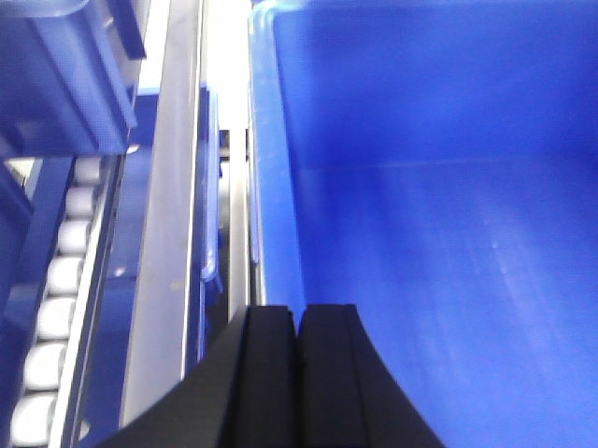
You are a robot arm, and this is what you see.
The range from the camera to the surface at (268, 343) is 10.0 cm.
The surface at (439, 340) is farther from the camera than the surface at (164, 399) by 25.8 cm.
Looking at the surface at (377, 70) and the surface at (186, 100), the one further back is the surface at (186, 100).
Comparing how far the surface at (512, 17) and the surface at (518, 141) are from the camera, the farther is the surface at (518, 141).
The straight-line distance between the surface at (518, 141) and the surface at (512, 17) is 14.3 cm.
